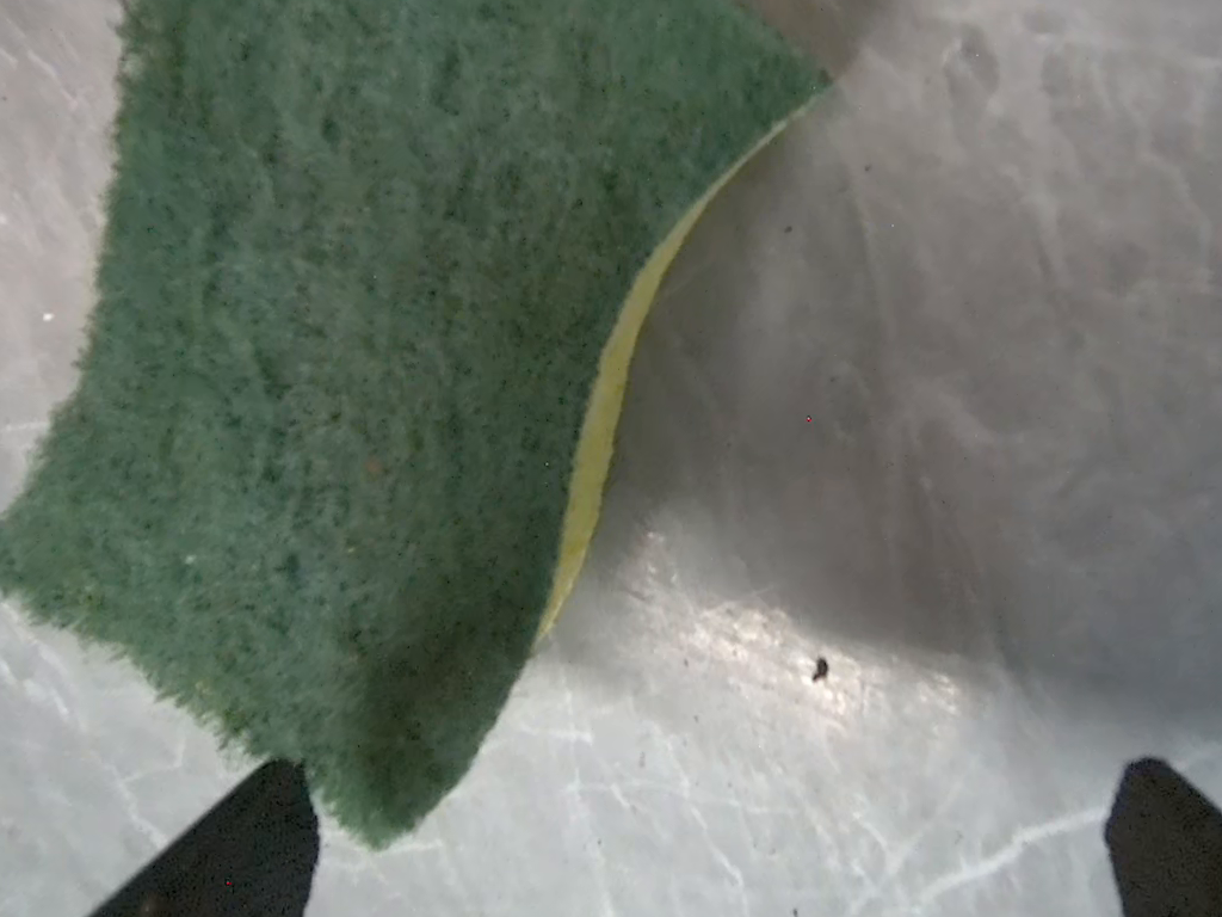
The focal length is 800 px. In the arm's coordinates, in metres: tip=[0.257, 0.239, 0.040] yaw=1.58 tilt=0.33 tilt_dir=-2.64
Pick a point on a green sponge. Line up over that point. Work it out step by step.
Green sponge: pixel (396, 270)
Spot straight below the gripper: (744, 668)
Offset right in the image ~ -0.036 m
Offset up in the image ~ 0.057 m
Image right, in the arm's axes = (cos(yaw), sin(yaw)) = (cos(1.58), sin(1.58)) = (-0.009, 1.000)
Image up, in the arm's axes = (-sin(yaw), cos(yaw)) = (-1.000, -0.009)
Move = offset right * image right + offset up * image up = -0.036 * (-0.009, 1.000) + 0.057 * (-1.000, -0.009) = (-0.057, -0.037) m
New position = tip + move = (0.257, 0.239) + (-0.057, -0.037) = (0.200, 0.202) m
Distance to move = sqrt((-0.057)**2 + (-0.037)**2) = 0.068 m
Lined up to begin with (within 0.02 m)? 0.068 >= 0.02, so no
